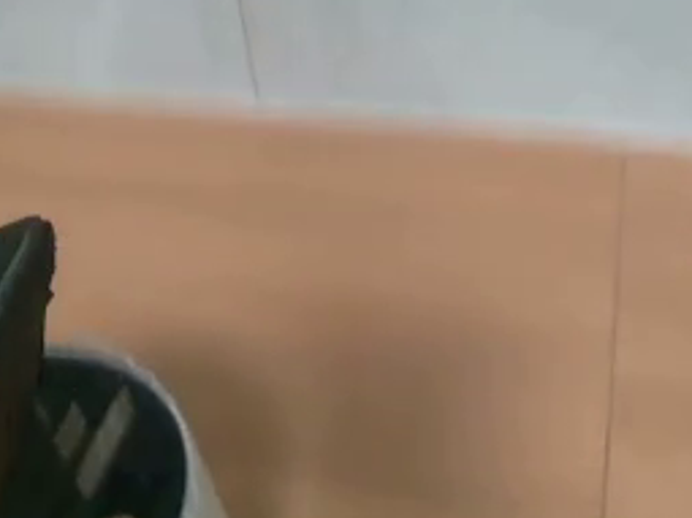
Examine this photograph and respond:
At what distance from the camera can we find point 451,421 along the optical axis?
538 mm

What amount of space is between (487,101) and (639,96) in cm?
11.5

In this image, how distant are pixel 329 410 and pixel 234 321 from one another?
0.349 ft

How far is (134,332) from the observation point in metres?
0.619

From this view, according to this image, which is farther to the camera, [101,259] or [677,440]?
[101,259]

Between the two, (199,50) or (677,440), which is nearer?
(677,440)

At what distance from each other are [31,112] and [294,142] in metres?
0.270

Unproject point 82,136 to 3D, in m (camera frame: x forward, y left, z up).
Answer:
(0.810, 0.243, 0.113)

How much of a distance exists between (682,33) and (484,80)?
147 mm

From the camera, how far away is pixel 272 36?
0.715 m

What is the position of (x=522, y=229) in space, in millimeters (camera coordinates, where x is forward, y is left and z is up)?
(654, -129, 22)

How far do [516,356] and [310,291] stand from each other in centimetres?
15.3

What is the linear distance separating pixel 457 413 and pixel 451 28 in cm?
29.9

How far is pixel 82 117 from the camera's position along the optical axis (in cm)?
82.6

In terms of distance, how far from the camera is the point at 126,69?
0.779 meters

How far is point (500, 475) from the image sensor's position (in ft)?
1.667

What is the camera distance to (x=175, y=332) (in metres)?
0.615

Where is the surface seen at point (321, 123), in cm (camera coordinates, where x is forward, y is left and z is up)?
(76.4, 2.2, 11.7)

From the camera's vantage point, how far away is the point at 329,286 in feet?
2.074

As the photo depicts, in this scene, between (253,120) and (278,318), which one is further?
(253,120)

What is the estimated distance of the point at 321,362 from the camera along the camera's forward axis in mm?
583
